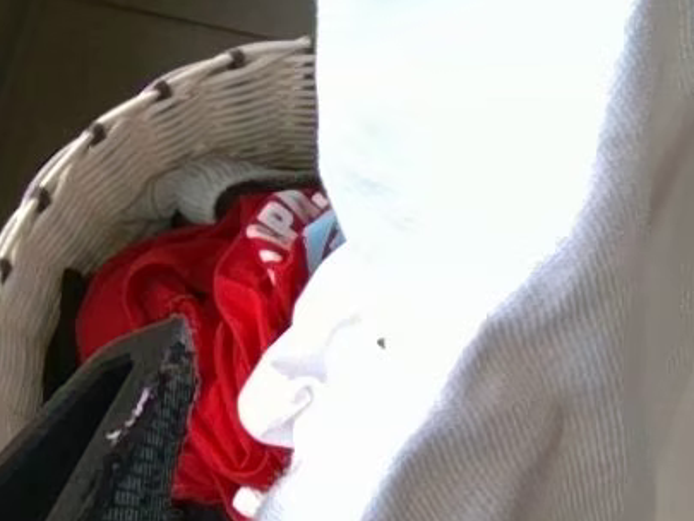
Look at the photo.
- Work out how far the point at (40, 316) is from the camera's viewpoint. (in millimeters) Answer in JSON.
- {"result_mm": 571}
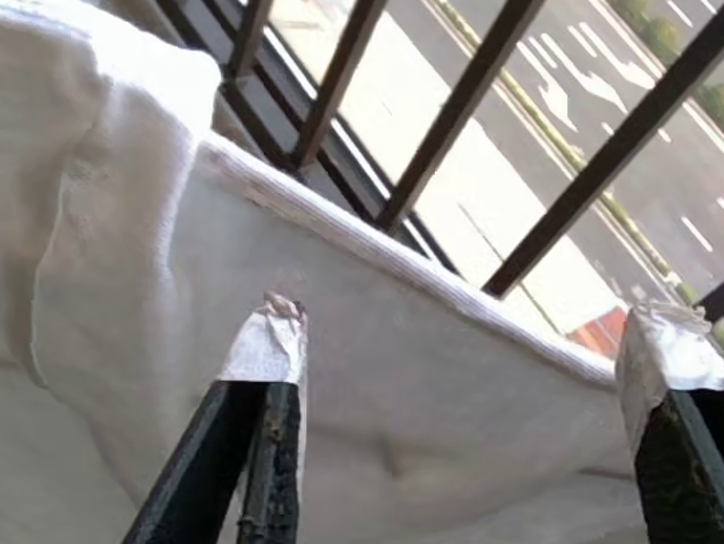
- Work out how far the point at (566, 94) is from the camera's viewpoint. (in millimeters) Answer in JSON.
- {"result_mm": 671}
